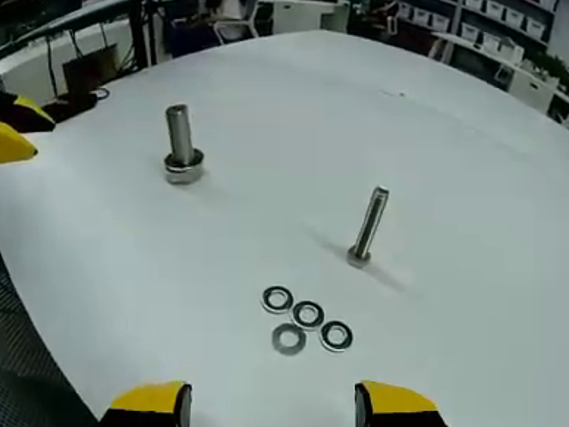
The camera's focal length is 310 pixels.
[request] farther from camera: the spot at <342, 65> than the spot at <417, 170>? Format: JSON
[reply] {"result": true}
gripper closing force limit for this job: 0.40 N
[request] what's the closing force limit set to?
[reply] the closing force limit is set to 0.40 N.
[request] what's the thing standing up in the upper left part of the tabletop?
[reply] it's a thick silver metal bolt standing on its head.
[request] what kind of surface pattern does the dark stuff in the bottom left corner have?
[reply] a fine mesh-like texture
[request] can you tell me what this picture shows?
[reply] a white table with two metal bolts standing upright and four small washers lying near them, with yellow and black gripper tips at the edge and an office-like room behind.
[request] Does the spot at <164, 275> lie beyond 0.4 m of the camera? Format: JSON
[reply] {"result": false}
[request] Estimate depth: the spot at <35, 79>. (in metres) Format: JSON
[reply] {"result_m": 1.487}
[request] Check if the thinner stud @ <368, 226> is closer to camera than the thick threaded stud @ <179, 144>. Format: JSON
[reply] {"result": true}
